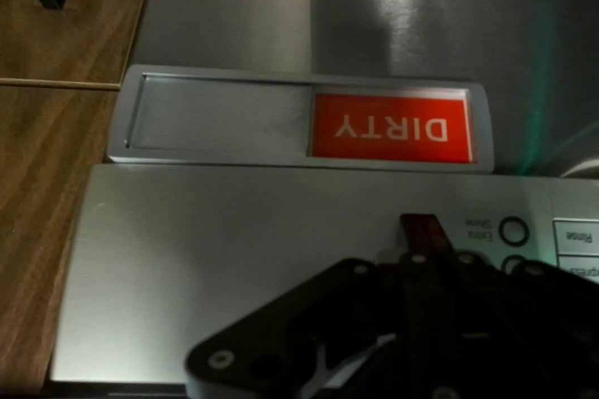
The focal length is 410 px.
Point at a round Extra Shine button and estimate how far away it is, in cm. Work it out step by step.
Location: (514, 231)
Endpoints: (498, 231), (529, 231)
Size in the image = 529 - 498 = 31 px
Actual size ≈ 1.3 cm
Depth = focal length × actual size / size in the image = 410 × 1.3 / 31 = 17.2 cm
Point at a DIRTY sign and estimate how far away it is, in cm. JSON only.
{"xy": [393, 127], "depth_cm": 19.8}
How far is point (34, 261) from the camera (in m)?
0.19
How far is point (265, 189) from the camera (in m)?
0.18
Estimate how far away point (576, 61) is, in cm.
22.7
